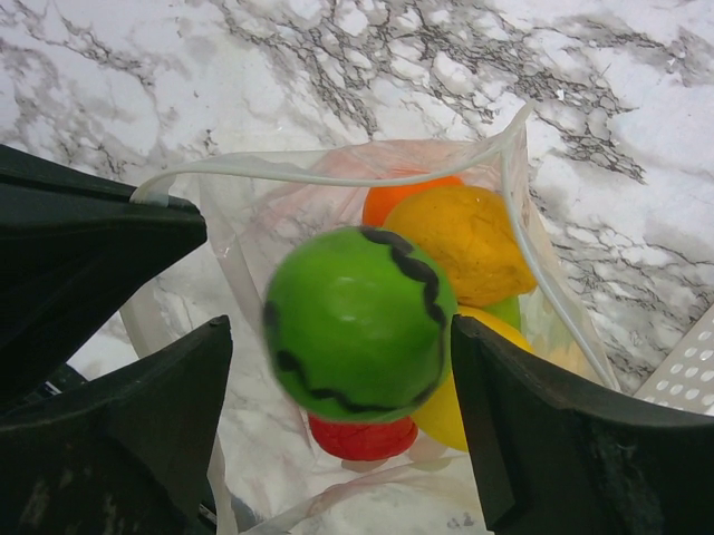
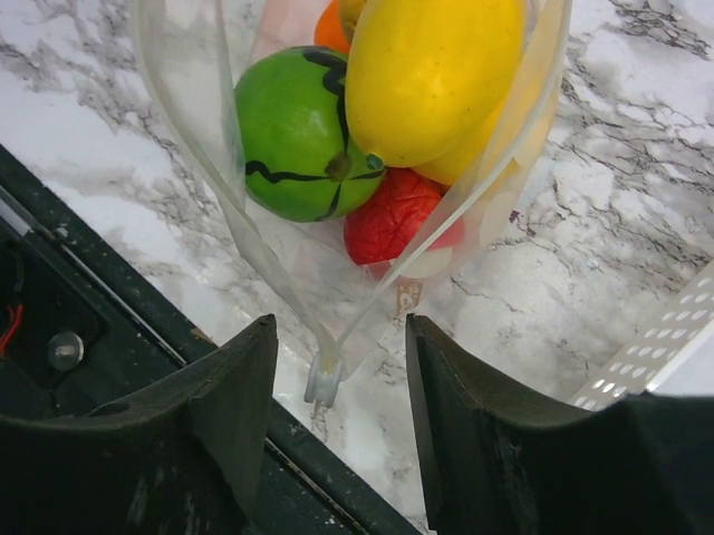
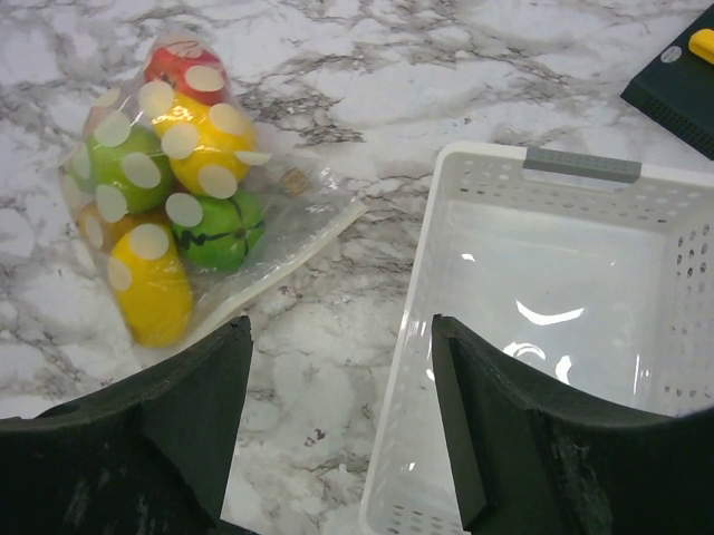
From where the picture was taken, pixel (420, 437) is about 14 inches away.
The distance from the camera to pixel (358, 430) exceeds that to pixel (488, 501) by 11 inches.
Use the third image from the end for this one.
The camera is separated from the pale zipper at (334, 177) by 13 inches.
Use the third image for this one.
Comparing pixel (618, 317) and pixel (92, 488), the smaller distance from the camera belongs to pixel (92, 488).
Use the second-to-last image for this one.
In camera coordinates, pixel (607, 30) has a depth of 12 inches.
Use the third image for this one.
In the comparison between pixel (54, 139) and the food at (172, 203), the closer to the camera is the food at (172, 203).
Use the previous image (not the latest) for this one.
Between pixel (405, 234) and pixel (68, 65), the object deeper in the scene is pixel (68, 65).
